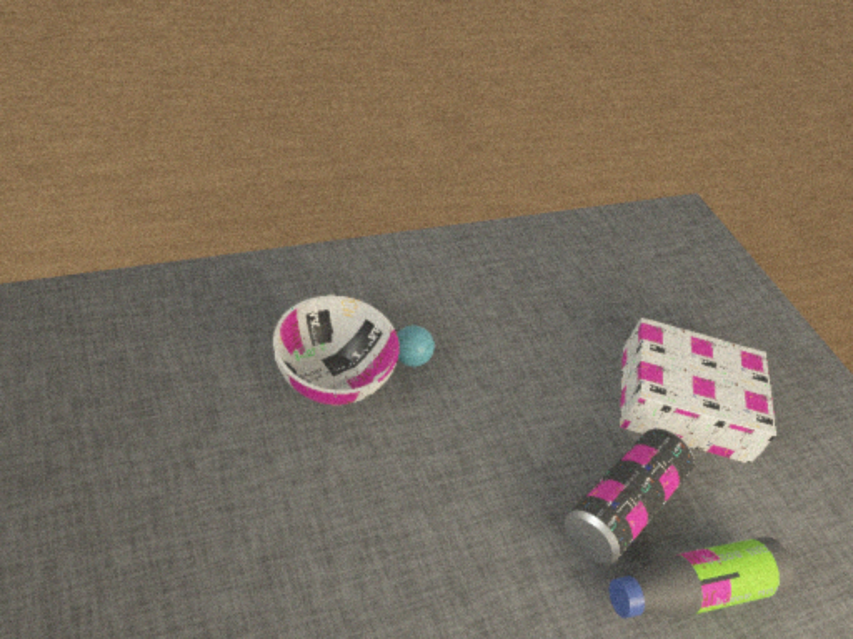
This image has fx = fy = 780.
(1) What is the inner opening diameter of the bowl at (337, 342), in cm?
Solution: About 10.5 cm.
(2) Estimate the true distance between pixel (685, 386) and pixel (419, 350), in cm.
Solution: About 25.6 cm.
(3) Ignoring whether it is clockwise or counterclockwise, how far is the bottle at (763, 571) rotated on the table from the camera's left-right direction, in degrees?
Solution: About 15 deg.
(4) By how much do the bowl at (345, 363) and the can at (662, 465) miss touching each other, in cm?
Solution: About 19.1 cm.
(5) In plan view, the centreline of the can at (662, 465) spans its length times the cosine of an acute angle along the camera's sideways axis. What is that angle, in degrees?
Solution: About 46 deg.
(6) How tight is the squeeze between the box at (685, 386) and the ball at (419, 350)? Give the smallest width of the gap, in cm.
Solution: About 19.5 cm.
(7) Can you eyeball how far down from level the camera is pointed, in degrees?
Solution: About 48 deg.
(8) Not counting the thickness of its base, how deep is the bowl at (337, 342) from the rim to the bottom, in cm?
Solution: About 5.0 cm.
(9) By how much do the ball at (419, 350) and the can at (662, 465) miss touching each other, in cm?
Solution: About 19.2 cm.
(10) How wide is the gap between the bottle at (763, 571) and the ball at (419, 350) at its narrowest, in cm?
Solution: About 25.6 cm.
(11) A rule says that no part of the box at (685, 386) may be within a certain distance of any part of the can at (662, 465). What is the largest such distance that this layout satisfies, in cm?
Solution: About 1.9 cm.
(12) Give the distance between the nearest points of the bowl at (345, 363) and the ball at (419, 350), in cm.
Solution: About 1.6 cm.
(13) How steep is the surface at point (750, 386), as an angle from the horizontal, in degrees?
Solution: About 0 deg.
